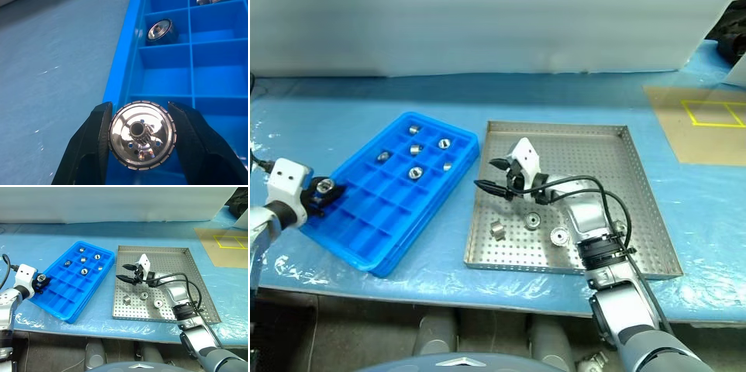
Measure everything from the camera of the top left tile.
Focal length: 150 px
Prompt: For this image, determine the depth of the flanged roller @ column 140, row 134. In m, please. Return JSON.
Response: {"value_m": 0.09}

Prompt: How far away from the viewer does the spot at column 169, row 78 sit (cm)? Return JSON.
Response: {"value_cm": 17}

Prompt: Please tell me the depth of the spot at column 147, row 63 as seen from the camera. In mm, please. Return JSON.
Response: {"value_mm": 174}

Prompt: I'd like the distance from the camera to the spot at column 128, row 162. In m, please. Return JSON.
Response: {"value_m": 0.08}

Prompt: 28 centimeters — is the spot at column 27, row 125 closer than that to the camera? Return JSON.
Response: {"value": true}

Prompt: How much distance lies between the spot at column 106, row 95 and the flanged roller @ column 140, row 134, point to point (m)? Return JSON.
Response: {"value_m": 0.05}

